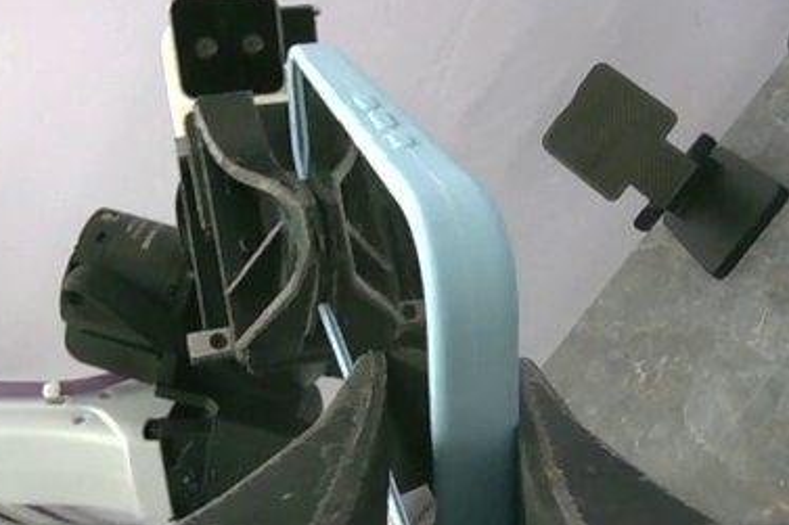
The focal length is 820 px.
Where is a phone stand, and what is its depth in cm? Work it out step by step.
Pixel: (714, 199)
Opposite edges: (566, 107), (757, 239)
Apparent span = √((757 − 566)² + (239 − 107)²) = 232 px
Actual span ≈ 14.6 cm
Distance from the camera = focal length × actual span / apparent span = 820 × 14.6 / 232 = 51.6 cm
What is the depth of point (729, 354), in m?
0.46
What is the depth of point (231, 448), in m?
0.36
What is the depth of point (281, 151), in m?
0.30
